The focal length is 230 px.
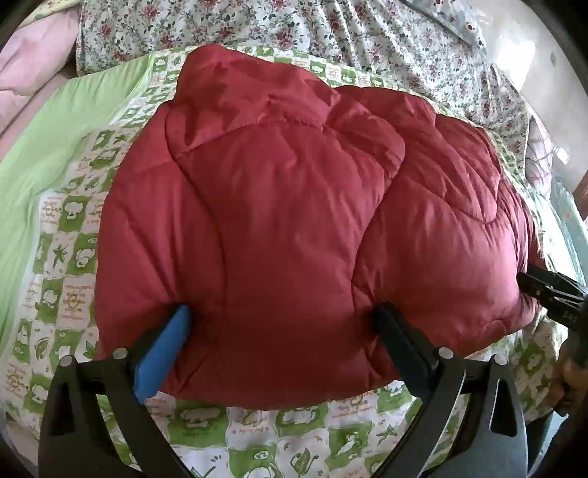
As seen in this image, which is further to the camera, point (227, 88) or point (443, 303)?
point (227, 88)

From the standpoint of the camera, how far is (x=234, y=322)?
0.090 m

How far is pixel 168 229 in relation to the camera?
0.096 metres

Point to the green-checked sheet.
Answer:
[66,257]

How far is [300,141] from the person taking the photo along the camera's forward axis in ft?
0.399

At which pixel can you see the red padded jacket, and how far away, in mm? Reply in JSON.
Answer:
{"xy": [294, 205], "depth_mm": 100}

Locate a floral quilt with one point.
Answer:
[257,26]

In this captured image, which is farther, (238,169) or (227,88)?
(227,88)

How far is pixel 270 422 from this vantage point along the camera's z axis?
122 millimetres

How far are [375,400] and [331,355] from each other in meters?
0.107

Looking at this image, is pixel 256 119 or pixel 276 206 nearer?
pixel 276 206

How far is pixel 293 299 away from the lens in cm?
8.9

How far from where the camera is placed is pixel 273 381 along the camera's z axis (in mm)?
89

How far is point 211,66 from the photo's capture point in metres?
0.149

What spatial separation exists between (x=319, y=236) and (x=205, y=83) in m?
0.153

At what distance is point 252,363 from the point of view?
3.50 inches

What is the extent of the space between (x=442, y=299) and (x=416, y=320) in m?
0.018

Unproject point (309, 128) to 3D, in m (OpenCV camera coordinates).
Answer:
(0.017, -0.072, 0.133)

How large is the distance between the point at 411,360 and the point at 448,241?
0.069 metres

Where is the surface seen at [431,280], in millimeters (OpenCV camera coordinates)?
(74, 20, 95)
